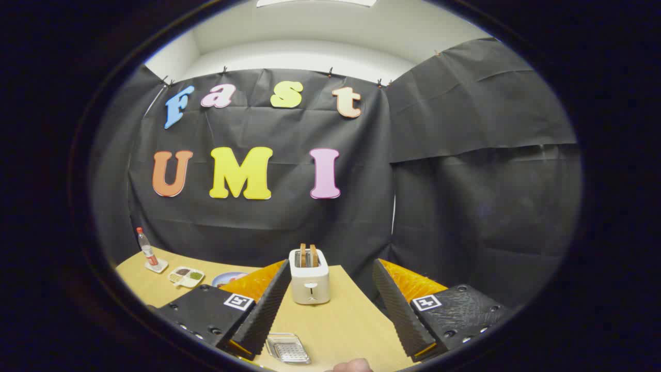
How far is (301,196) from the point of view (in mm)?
861

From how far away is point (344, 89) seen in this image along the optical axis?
1015 mm

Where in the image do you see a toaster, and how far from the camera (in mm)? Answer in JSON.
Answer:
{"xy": [309, 283], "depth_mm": 390}

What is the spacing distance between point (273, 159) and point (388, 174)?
0.68 meters

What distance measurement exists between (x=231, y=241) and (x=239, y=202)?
0.796 ft

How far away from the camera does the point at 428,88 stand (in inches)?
25.59

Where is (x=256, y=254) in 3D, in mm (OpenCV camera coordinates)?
(-413, 392, 743)

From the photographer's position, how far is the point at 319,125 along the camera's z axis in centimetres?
95.5

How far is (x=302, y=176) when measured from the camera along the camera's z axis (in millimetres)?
879

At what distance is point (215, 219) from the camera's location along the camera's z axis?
2.259 feet

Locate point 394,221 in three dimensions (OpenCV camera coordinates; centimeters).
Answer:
(37.2, 23.3, 98.1)

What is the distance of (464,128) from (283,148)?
0.93m

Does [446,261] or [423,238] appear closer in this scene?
[446,261]

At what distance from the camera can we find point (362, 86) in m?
1.03

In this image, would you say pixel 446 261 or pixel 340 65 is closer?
pixel 446 261

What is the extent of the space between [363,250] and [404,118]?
96.5 cm

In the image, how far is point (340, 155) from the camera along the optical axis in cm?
94.4

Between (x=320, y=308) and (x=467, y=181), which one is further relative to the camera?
(x=467, y=181)
